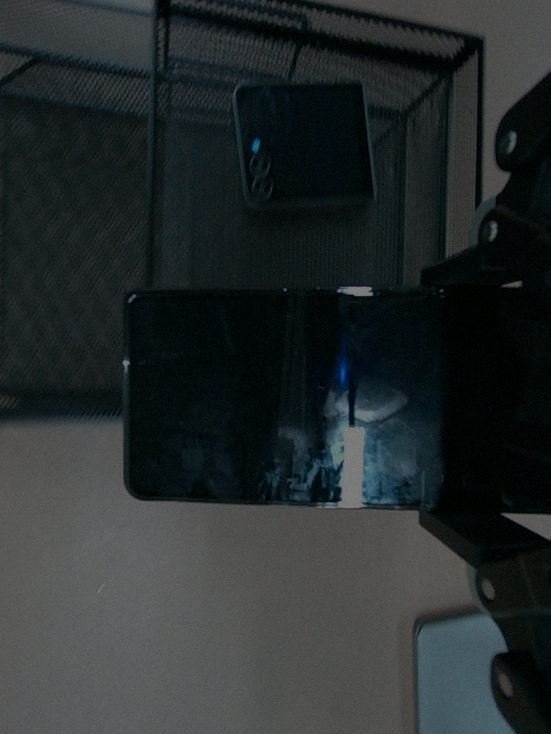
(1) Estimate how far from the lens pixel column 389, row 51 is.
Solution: 286 mm.
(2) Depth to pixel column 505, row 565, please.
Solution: 105 mm.
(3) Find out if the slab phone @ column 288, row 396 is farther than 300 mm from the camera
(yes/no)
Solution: No.
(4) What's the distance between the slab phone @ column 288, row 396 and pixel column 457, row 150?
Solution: 239 mm.
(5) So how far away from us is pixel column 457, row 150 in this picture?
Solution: 289 mm.
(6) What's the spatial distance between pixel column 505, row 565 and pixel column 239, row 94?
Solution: 264 mm.
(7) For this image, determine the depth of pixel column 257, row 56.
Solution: 293 mm.
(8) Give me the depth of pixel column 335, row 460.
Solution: 141 mm.
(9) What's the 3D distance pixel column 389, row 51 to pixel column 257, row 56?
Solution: 86 mm.
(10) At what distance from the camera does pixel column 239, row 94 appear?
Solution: 254 mm.
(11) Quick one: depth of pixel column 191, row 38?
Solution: 275 mm.
